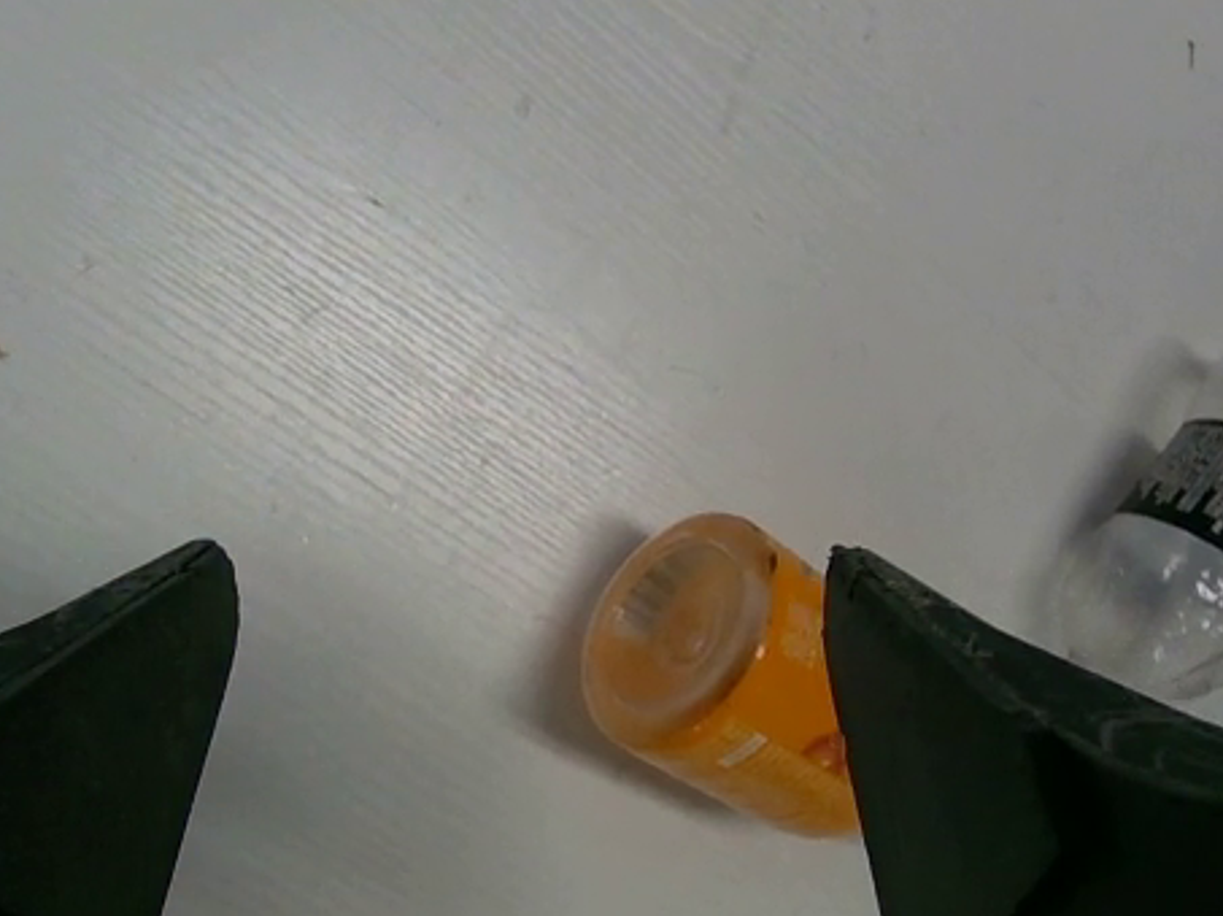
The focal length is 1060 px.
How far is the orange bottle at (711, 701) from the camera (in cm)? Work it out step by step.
Physical span ≈ 6.9 cm
Edges: (685, 520), (727, 803)
Apparent span = √((727 - 685)² + (803 - 520)²) = 286 px
Distance = focal length · physical span / apparent span = 1060 · 6.9 / 286 = 25.6 cm
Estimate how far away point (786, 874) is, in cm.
31.8
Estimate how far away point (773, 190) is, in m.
0.323
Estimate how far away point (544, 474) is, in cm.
29.6
